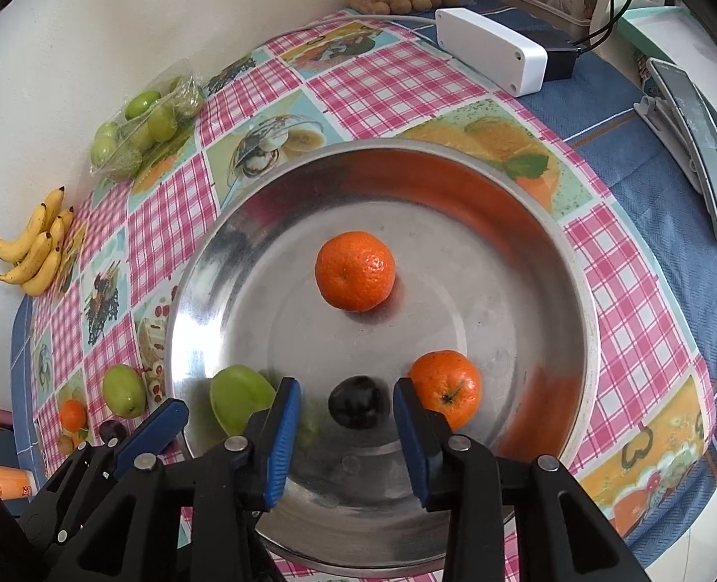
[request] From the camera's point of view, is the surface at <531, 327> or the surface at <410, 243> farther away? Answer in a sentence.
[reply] The surface at <410, 243> is further.
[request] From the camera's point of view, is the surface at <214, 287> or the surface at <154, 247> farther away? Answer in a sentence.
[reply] The surface at <154, 247> is further.
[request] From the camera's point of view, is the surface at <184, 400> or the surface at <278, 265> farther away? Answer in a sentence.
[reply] The surface at <278, 265> is further.
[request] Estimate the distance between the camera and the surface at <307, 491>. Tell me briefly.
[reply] Roughly 0.143m.
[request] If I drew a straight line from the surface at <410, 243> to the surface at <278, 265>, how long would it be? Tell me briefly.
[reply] Approximately 0.083m.
